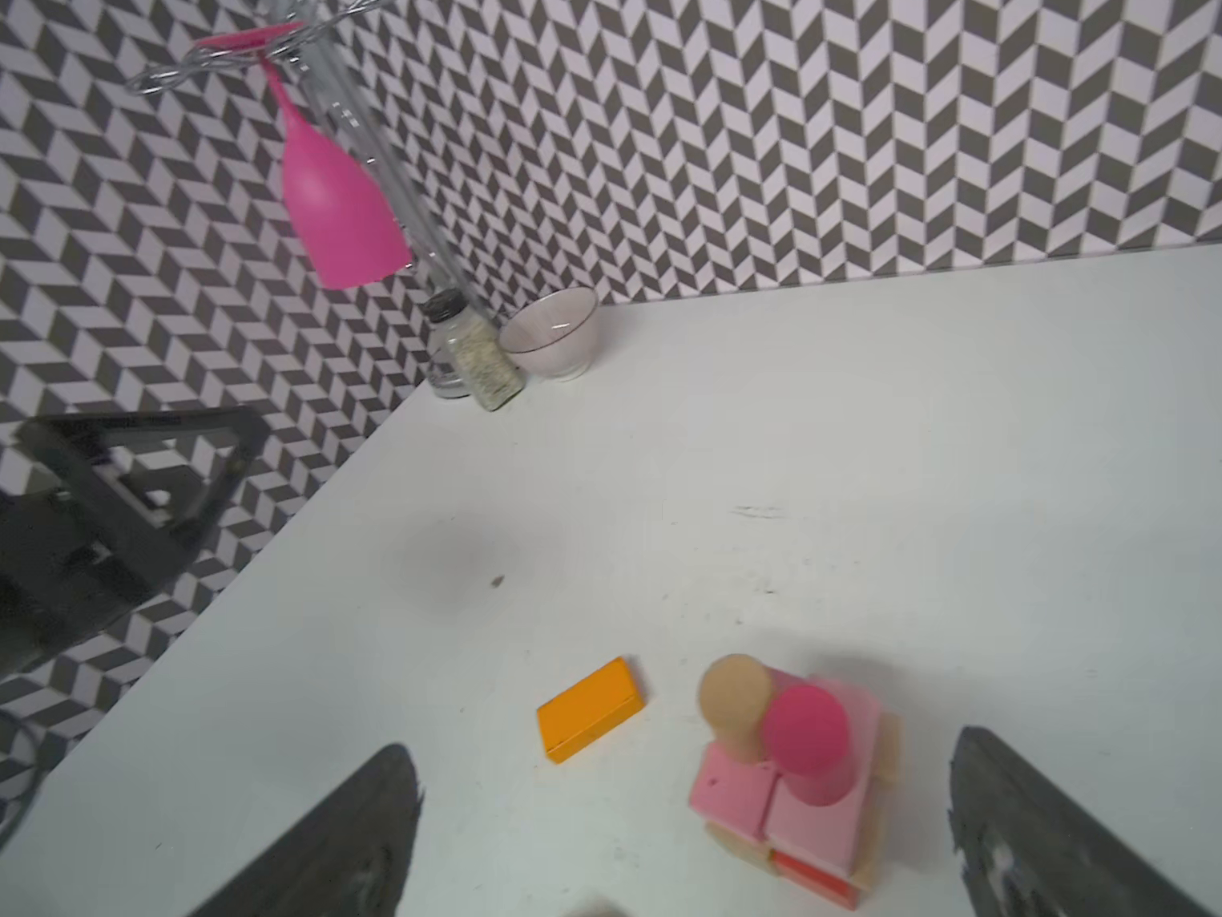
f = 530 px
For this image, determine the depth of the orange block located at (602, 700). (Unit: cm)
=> approx. 29.4 centimetres
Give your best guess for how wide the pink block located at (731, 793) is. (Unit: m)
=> approx. 0.028 metres
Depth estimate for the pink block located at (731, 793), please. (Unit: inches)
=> approx. 7.9 inches
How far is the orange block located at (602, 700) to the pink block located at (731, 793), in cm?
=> approx. 11.0 centimetres
